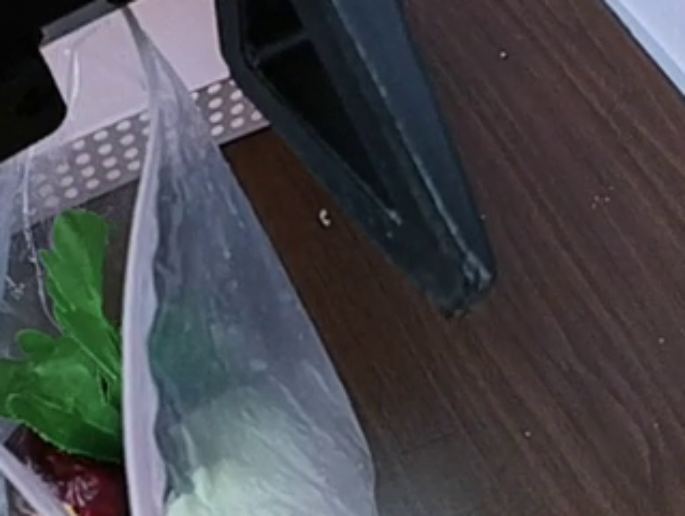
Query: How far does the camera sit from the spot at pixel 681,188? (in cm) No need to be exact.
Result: Around 52 centimeters.
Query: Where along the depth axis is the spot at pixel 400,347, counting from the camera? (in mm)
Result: It's 442 millimeters away.
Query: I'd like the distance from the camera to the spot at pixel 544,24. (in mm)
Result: That's 582 millimeters.
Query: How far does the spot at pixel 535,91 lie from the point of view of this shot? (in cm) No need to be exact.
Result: Roughly 55 centimeters from the viewpoint.
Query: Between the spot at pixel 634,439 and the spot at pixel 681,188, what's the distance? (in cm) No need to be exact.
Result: I'd say 21 centimeters.
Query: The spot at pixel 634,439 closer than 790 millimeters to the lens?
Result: Yes
